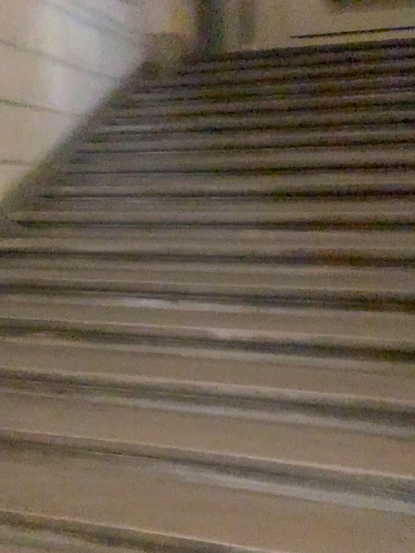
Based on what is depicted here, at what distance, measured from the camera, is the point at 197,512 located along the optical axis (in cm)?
222

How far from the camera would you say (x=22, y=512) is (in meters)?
2.28

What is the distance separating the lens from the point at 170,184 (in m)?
4.24

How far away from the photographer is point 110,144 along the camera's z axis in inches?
194

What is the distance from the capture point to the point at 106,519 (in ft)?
7.27

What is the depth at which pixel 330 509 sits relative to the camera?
220cm

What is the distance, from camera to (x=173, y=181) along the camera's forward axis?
4272 millimetres
